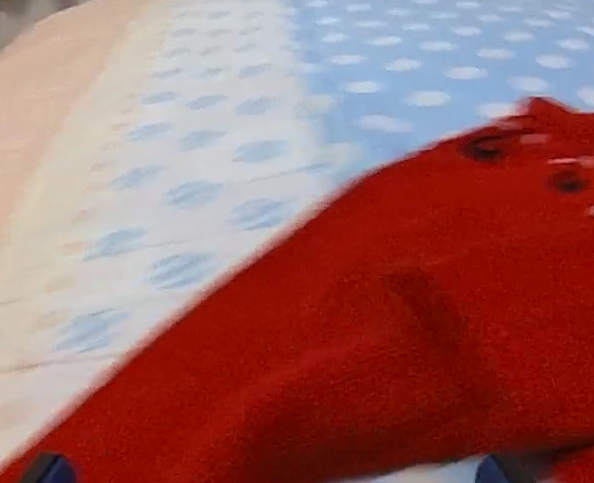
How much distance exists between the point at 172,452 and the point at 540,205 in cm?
20.9

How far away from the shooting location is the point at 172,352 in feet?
0.68

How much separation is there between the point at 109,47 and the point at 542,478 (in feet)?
2.32

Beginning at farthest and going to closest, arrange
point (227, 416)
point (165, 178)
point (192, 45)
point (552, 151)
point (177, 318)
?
point (192, 45) → point (165, 178) → point (552, 151) → point (177, 318) → point (227, 416)

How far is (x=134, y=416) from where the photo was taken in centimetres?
18.1

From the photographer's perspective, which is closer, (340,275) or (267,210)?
(340,275)

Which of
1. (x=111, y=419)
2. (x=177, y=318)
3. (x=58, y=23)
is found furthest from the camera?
(x=58, y=23)

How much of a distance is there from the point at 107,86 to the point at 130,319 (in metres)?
0.37

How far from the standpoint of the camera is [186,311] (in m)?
0.23

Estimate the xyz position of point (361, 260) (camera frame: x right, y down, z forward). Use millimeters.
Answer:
(28, 8, 233)

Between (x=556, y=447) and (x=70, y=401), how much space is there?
0.19 meters

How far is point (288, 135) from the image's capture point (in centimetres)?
36.0

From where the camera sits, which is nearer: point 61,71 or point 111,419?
point 111,419

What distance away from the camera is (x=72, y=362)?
0.736 ft

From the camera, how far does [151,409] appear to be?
18.3 cm

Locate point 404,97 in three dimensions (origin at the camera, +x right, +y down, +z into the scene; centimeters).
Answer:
(8.0, -10.9, 38.4)

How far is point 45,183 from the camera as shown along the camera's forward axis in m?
0.37

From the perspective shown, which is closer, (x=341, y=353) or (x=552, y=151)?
(x=341, y=353)

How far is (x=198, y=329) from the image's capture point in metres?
0.22

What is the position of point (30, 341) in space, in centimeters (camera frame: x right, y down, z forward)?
(-13.3, 4.7, 24.0)

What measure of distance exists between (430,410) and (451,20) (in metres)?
0.49

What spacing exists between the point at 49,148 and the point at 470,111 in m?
0.34

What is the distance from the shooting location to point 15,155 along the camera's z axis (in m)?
0.43
